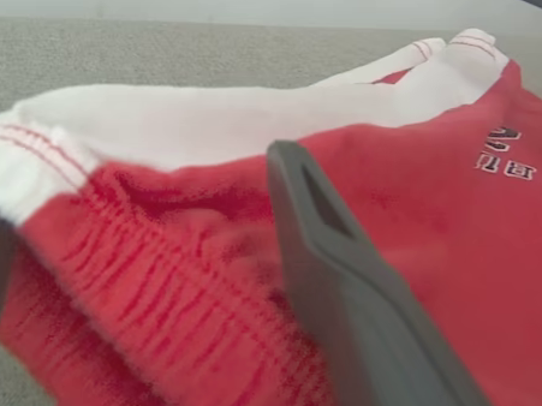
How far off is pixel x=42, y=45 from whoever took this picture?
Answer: around 10.9in
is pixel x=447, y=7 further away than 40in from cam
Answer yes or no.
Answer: no
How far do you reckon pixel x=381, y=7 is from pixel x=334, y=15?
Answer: around 2.1in
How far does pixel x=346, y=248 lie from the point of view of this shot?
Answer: around 3.5in
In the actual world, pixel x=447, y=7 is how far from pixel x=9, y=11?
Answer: around 17.5in
